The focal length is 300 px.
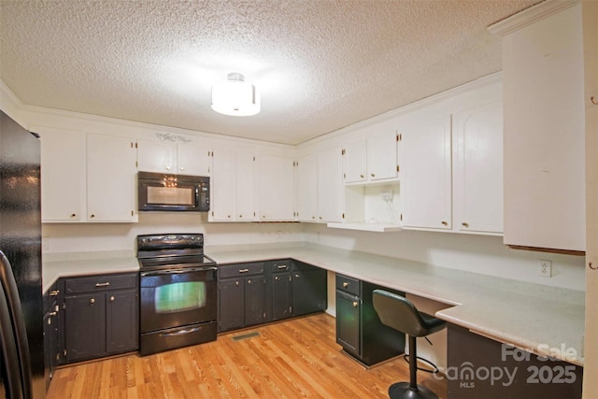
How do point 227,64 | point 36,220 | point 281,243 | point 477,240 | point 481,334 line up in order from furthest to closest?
point 281,243 > point 477,240 > point 227,64 > point 481,334 > point 36,220

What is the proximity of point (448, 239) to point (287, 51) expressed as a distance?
206 cm

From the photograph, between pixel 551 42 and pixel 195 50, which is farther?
pixel 195 50

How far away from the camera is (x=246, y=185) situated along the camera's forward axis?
156 inches

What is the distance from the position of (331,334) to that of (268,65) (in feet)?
9.41

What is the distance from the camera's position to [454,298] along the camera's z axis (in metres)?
2.02

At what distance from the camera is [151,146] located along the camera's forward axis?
3.37 metres

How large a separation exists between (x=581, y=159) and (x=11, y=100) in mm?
3892

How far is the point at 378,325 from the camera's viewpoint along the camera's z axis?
2803 millimetres

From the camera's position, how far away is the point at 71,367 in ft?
8.75

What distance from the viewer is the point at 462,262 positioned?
2521mm

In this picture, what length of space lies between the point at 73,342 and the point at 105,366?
0.36 meters

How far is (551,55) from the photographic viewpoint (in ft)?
4.64

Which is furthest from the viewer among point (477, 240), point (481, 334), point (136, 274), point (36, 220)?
point (136, 274)

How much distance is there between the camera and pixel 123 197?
321 centimetres

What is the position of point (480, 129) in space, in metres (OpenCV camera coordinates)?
(1.29, -0.50, 2.11)

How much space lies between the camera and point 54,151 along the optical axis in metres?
2.89

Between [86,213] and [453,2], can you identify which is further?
[86,213]

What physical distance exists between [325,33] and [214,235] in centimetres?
302

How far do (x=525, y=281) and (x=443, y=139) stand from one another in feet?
3.88

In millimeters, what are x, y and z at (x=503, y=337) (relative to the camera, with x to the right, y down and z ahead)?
(1003, 679, 1462)

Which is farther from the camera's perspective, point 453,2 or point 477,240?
point 477,240

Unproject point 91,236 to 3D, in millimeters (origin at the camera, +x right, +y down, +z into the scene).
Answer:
(-2288, 411, 3275)
